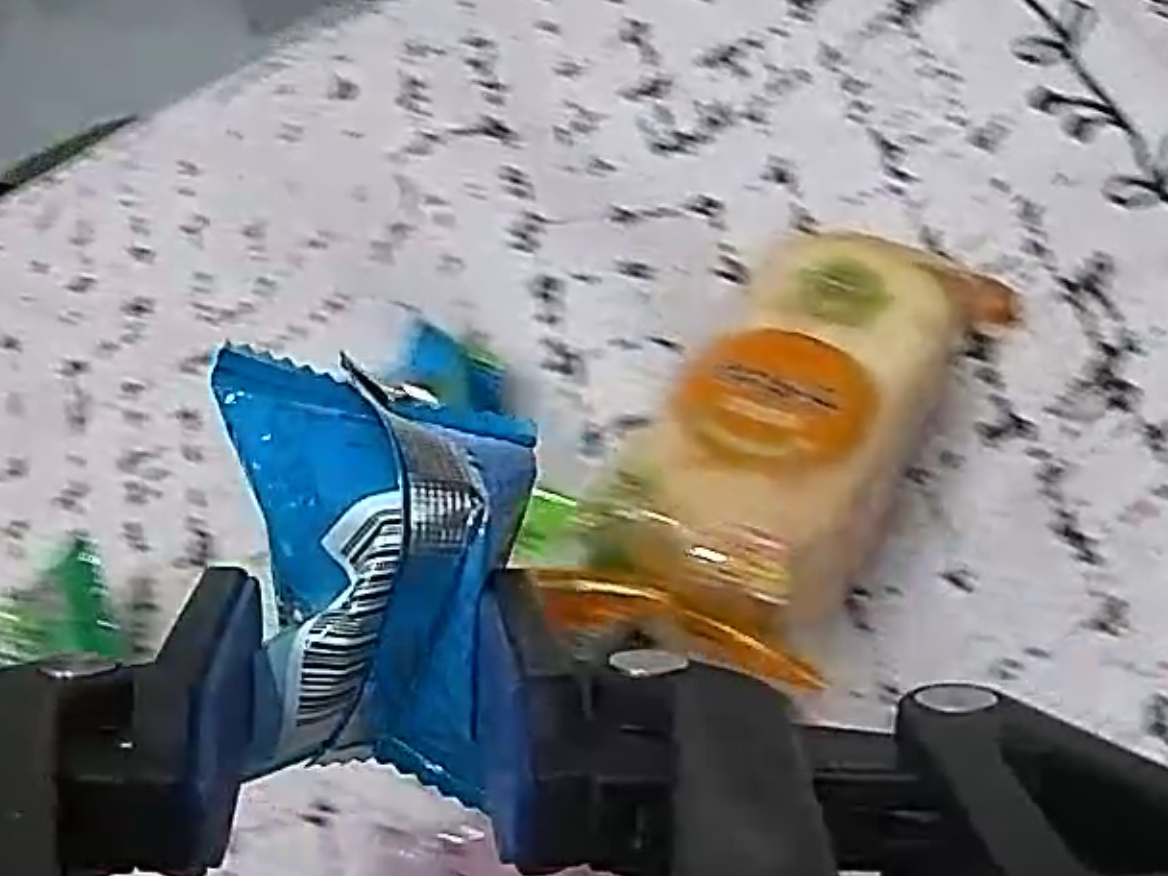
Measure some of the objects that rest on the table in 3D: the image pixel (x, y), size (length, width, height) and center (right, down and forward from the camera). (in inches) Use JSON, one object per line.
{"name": "packaged bread", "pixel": [773, 465], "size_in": [3.3, 1.4, 1.6], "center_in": [1.6, 0.0, 9.6]}

